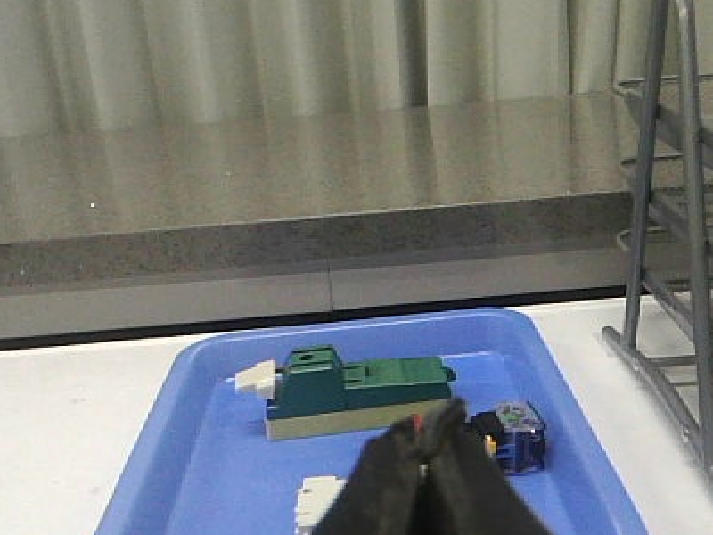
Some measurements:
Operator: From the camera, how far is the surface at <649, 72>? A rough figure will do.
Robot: The depth of the surface at <649, 72> is 51 cm.
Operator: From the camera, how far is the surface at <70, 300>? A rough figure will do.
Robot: The depth of the surface at <70, 300> is 75 cm.
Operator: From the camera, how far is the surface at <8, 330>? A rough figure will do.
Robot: The depth of the surface at <8, 330> is 76 cm.
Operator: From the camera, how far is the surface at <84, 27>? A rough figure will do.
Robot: The depth of the surface at <84, 27> is 126 cm.
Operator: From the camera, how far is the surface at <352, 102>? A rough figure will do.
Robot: The depth of the surface at <352, 102> is 131 cm.
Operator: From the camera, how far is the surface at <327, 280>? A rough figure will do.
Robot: The depth of the surface at <327, 280> is 74 cm.
